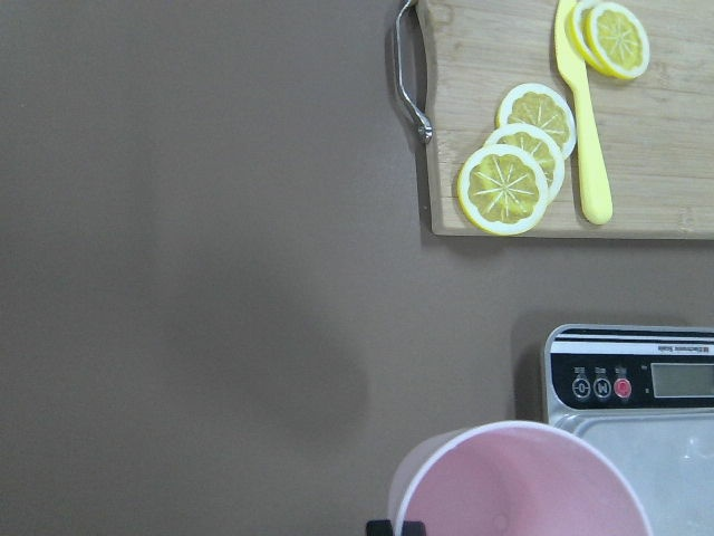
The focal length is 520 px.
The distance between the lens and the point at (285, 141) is thirty-one centimetres.
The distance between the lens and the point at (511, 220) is thirty-two centimetres.
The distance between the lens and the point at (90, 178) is twenty-eight centimetres.
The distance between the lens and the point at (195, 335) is twenty-eight centimetres.
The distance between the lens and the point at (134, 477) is twenty-six centimetres.
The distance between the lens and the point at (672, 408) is thirty-two centimetres.
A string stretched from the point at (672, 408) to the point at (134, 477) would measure thirty-one centimetres.
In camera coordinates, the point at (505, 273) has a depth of thirty-three centimetres.
